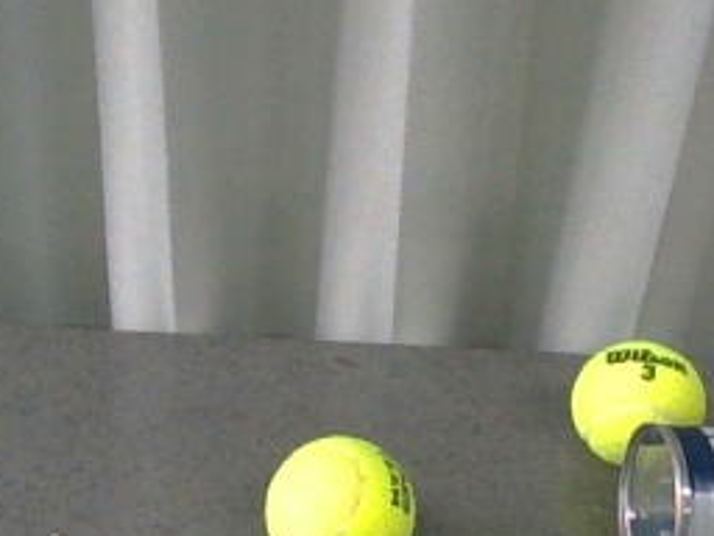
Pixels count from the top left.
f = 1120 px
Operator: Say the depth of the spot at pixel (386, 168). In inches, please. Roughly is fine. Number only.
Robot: 26
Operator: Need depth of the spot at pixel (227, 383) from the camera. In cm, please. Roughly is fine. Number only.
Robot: 65
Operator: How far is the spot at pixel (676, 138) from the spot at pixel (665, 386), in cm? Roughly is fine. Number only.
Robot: 15
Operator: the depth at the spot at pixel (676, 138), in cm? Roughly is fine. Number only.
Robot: 65
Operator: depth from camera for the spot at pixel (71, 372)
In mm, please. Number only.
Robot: 642
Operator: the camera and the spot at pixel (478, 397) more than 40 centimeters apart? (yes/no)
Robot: yes
